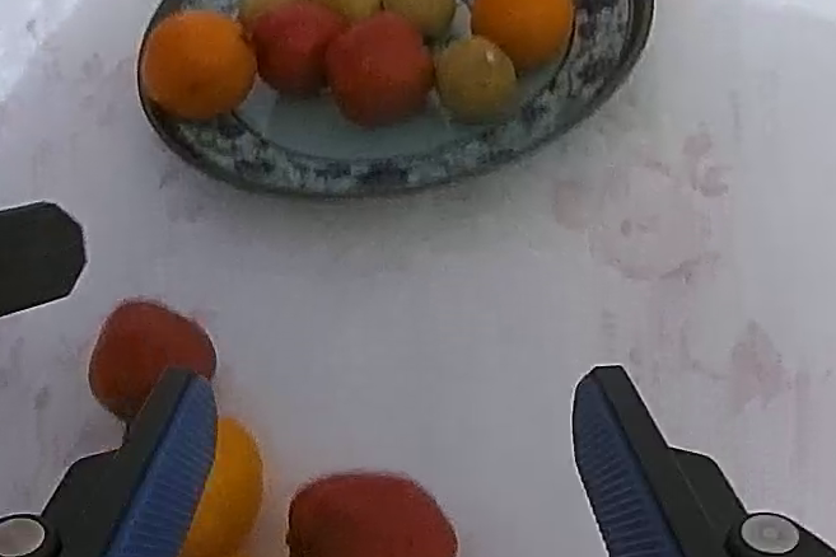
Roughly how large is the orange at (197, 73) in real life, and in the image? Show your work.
Physical size ≈ 3.3 cm
Opposite edges: (197, 10), (197, 118)
Apparent size = 118 - 10 = 108 px
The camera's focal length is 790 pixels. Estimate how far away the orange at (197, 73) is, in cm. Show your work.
Distance = focal length × physical size / apparent size = 790 × 3.3 / 108 = 24.1 cm
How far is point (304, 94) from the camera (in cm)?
24.9
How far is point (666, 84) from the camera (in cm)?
23.9
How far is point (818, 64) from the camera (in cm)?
23.2
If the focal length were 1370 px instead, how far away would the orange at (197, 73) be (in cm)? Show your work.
Distance = focal length × physical size / apparent size = 1370 × 3.3 / 108 = 41.9 cm
